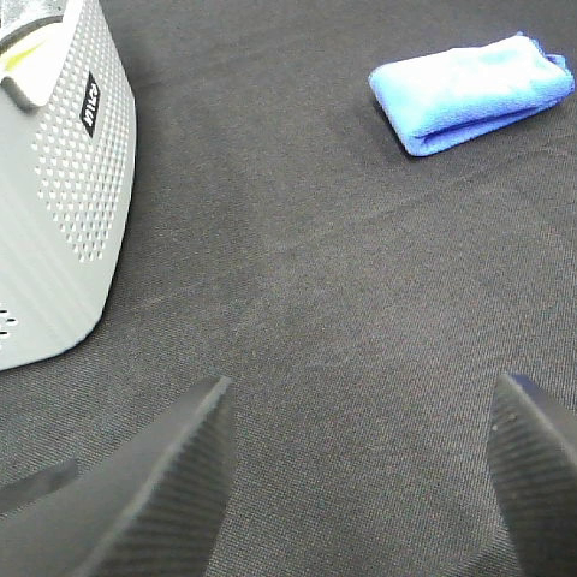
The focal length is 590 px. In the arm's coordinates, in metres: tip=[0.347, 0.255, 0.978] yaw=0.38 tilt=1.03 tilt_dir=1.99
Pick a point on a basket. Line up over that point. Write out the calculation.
Basket: pixel (51, 204)
Where the gripper would land: below the picture
Offset right in the picture ~ -0.200 m
Offset up in the picture ~ 0.210 m
Picture right, in the arm's axes = (cos(yaw), sin(yaw)) = (cos(0.38), sin(0.38)) = (0.929, 0.371)
Picture up, in the arm's axes = (-sin(yaw), cos(yaw)) = (-0.371, 0.929)
Move = offset right * picture right + offset up * picture up = -0.200 * (0.929, 0.371) + 0.210 * (-0.371, 0.929) = (-0.264, 0.121) m
Target = tip + move = (0.347, 0.255) + (-0.264, 0.121) = (0.083, 0.376) m
Distance to move = sqrt((-0.264)**2 + 0.121**2) = 0.290 m
Already lined up (within 0.02 m)? 0.290 >= 0.02, so no
